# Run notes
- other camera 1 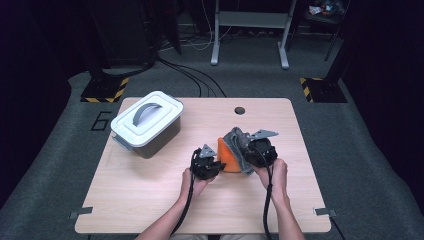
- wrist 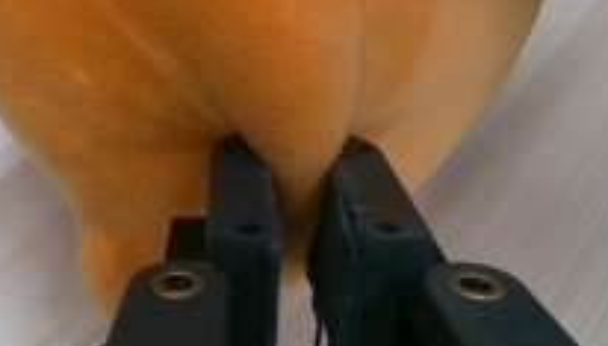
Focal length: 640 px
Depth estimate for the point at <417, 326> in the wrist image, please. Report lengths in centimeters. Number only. 7.5
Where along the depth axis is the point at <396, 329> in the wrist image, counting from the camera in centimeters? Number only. 8.0
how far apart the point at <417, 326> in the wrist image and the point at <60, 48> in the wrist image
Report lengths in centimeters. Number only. 6.0
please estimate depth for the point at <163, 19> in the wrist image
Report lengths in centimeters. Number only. 8.6
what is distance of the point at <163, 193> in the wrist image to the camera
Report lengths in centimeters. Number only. 10.2
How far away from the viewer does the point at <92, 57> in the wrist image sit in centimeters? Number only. 8.8
